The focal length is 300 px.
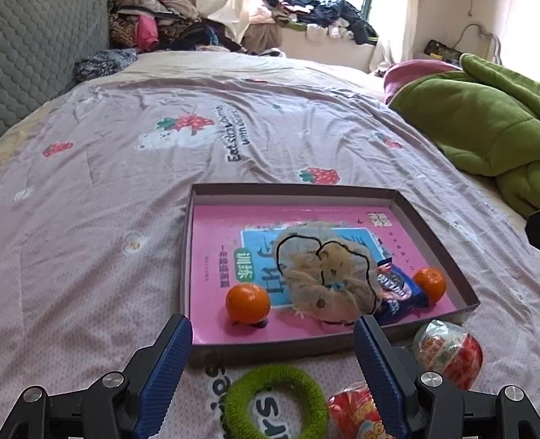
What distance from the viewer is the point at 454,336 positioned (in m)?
0.206

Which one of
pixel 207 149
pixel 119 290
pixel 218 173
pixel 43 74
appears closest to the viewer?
pixel 119 290

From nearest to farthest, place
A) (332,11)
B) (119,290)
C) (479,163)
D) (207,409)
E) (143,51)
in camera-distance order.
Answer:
(207,409)
(119,290)
(479,163)
(143,51)
(332,11)

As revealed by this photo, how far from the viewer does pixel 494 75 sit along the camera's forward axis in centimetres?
61.4

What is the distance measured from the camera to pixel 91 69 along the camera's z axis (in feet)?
3.110

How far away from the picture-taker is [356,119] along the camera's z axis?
70.1 cm

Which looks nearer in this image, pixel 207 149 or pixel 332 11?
pixel 207 149

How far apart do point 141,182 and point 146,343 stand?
0.252m

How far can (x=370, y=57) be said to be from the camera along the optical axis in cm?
261.7

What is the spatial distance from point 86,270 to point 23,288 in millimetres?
79

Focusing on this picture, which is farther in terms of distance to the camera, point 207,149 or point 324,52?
point 324,52

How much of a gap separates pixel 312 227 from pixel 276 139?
32.7 cm

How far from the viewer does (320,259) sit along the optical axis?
274 millimetres

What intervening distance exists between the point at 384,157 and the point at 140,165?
46.3 cm

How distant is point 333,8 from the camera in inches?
92.20

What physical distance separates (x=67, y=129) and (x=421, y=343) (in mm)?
700

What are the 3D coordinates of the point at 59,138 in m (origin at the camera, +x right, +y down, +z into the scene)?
(-0.420, -0.170, 0.479)

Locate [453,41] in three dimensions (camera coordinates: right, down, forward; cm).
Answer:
(197.8, -201.1, 240.7)

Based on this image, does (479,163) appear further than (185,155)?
Yes

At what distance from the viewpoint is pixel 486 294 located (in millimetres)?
306

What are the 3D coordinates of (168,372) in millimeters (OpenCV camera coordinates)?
(-34, 50, 86)

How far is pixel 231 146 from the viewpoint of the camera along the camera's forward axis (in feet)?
1.693

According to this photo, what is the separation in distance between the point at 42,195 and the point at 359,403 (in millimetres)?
463
